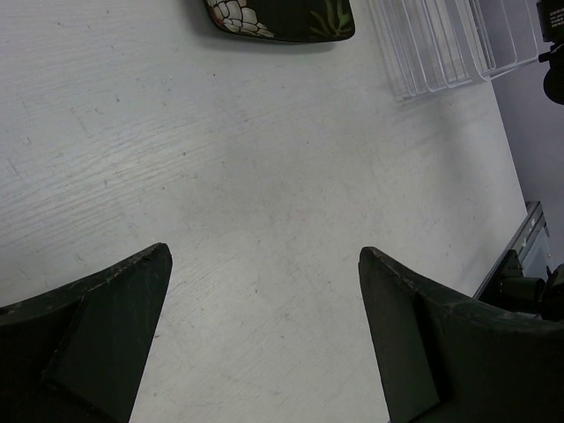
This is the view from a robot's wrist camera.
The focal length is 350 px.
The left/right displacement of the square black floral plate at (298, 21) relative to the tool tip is 27 mm right.
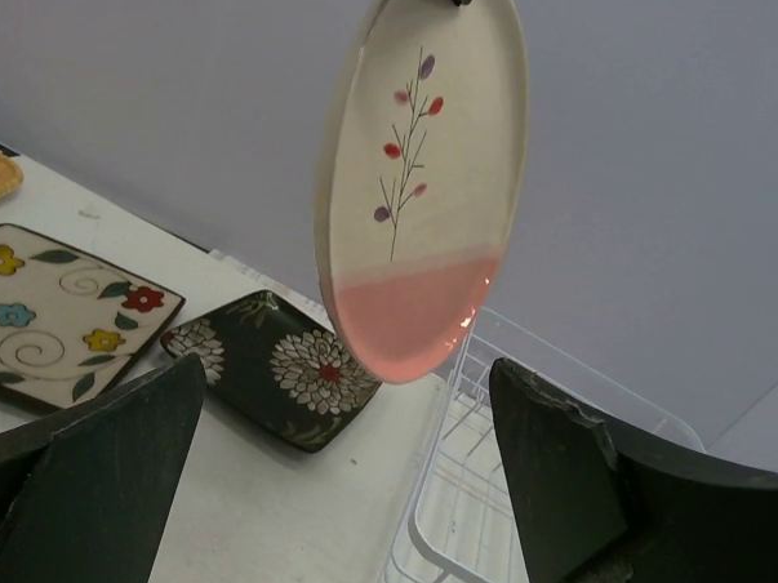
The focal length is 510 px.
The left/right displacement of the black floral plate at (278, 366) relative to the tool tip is 90 mm left.
